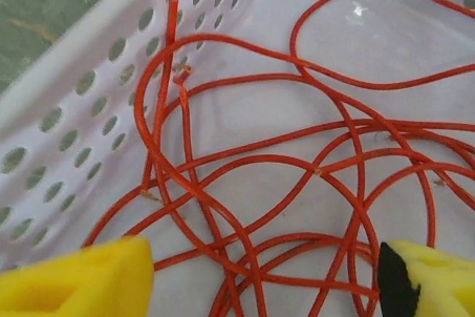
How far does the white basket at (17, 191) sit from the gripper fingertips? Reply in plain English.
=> My estimate: 7.5 cm.
